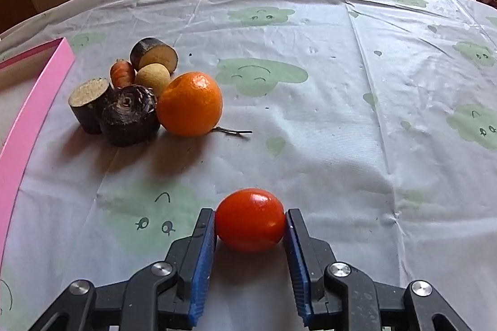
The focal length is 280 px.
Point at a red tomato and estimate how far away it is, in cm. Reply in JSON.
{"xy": [249, 216], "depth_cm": 11.1}
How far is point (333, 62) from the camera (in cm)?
20.4
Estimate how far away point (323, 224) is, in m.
0.13
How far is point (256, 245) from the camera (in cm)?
11.2
